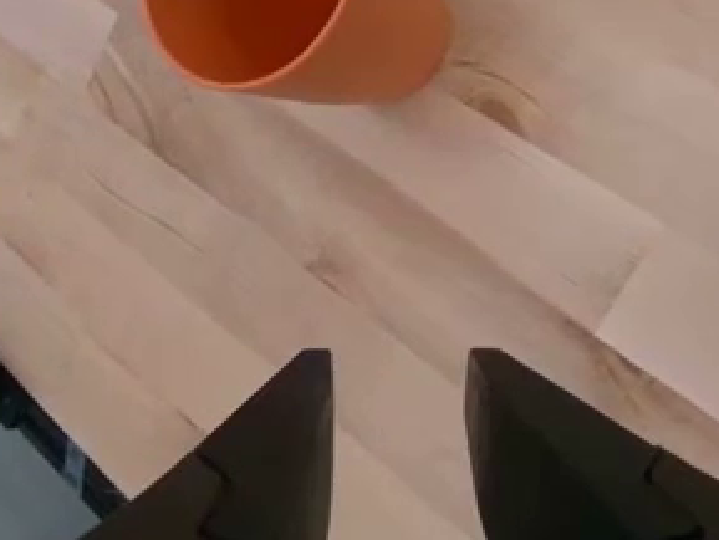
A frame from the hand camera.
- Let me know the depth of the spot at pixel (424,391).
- ~12.7 in.
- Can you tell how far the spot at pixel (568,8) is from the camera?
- ~11.5 in.
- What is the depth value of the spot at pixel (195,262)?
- ~14.6 in.
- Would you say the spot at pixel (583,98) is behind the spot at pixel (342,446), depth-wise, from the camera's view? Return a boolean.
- False
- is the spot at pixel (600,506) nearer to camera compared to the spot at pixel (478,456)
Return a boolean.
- True
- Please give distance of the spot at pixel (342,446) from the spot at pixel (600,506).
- ~10.9 in.
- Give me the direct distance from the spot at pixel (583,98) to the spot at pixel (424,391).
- ~5.0 in.
